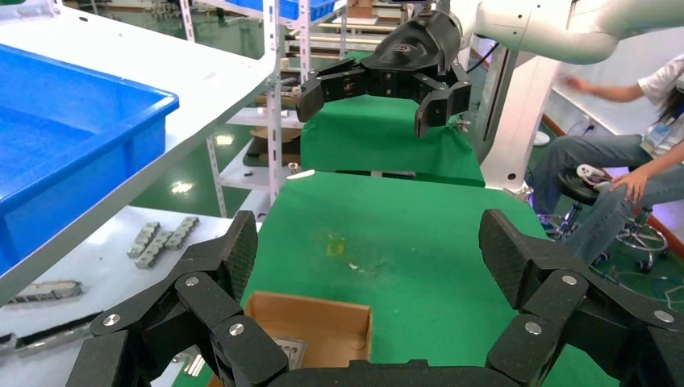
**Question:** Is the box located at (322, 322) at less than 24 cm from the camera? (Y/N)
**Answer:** N.

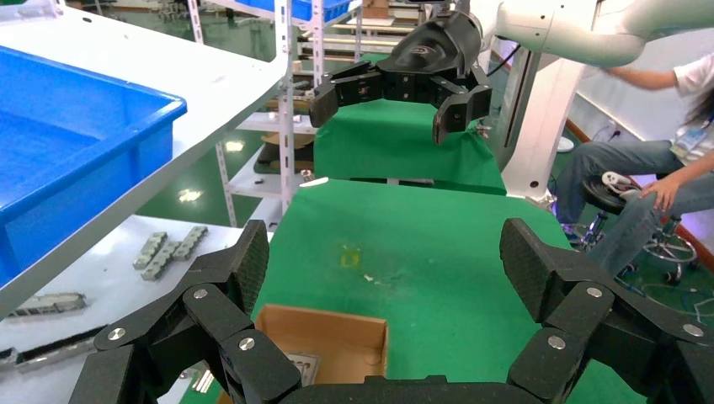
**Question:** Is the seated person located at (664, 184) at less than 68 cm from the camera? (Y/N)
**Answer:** N.

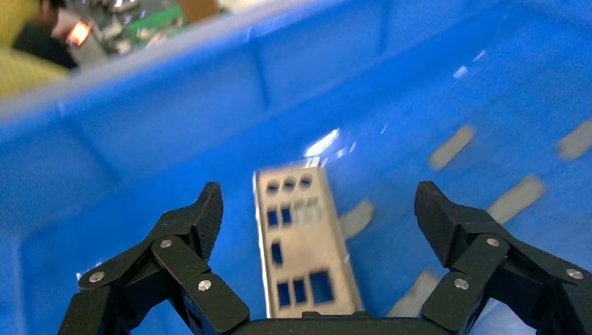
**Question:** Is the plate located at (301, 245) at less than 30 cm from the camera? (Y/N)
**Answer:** Y.

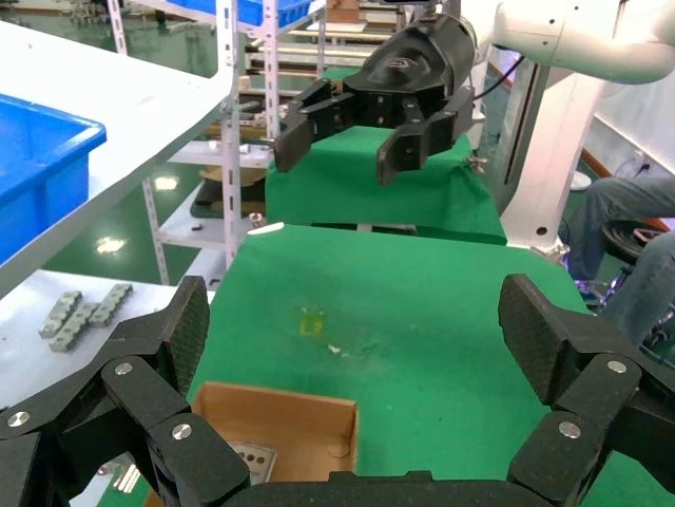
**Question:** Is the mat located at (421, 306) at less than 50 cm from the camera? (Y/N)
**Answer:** N.

